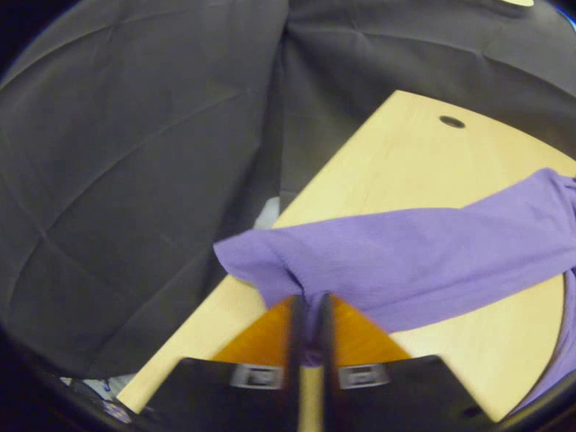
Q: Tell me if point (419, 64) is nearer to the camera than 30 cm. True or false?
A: false
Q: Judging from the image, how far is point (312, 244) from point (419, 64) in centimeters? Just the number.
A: 63.3
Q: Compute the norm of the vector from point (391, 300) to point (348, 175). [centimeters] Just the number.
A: 16.1
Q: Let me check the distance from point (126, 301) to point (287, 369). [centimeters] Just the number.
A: 67.1
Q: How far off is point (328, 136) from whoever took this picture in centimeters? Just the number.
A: 80.0
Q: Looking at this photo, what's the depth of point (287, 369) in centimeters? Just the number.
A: 7.2
